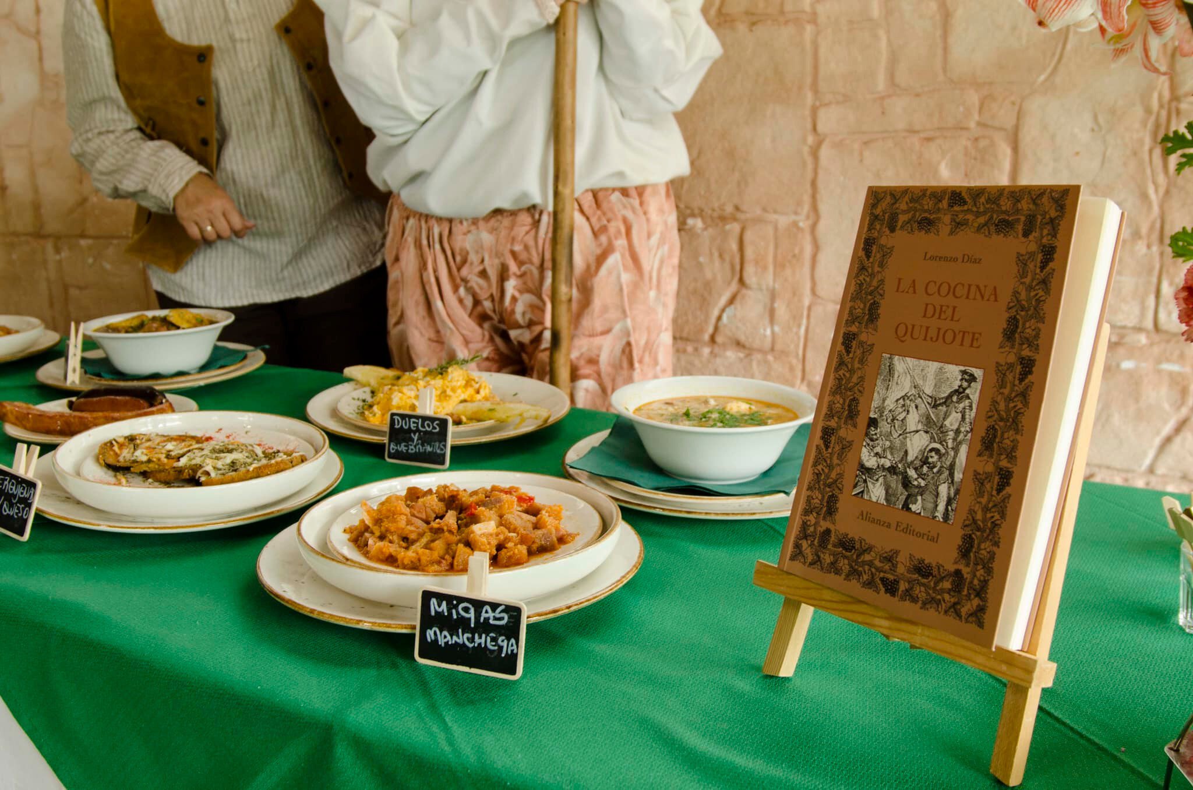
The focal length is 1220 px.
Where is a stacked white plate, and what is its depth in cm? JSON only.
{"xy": [392, 589], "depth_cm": 79.8}
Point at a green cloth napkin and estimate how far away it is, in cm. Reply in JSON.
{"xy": [653, 478], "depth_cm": 101.6}
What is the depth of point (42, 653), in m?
0.872
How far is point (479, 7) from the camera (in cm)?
141.0
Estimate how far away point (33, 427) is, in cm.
120.4
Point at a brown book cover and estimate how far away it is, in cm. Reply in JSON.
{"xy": [935, 401], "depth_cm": 69.9}
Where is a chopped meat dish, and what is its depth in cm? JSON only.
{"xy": [457, 529], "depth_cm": 87.4}
